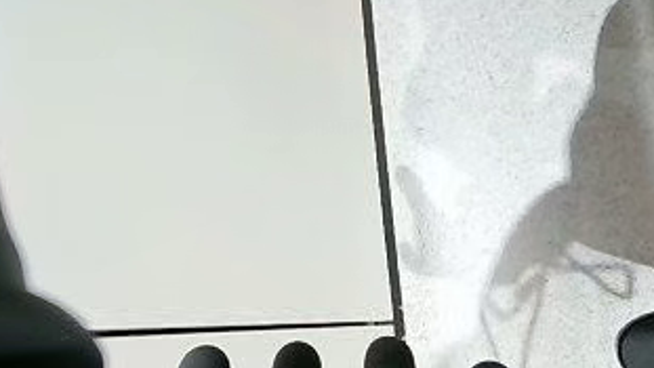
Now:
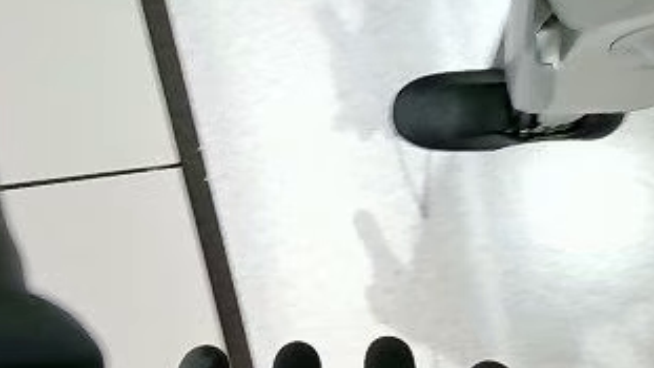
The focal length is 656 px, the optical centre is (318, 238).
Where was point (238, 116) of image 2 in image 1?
[443, 280]
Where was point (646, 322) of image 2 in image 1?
out of view
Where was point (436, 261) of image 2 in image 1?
out of view
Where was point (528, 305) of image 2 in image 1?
out of view
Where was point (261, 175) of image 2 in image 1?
[461, 342]
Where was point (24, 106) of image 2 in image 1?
[299, 253]
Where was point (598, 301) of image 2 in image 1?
out of view
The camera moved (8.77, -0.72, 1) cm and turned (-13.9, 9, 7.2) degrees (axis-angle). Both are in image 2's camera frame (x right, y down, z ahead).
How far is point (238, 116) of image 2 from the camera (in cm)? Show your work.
Match in image 1: (443, 280)
Lens distortion: small
With the camera's turn undone = (443, 280) rotated by (13.9, -9, -7.2) degrees = (334, 111)
Shift in x = 334 - 238 = 96 px
Pixels from centre = 334 - 318 = 16 px
Depth = (focal length * move right - pixels from centre * move ahead) / shift = (656 * 8.77 - 16 * 1) / 96 = (5753.12 - 16) / 96 = 5737.12 / 96 = 59.8 cm
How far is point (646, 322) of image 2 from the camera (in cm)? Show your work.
Match in image 1: out of view, so can't triangulate
Depth by eye ≈ 52.8 cm
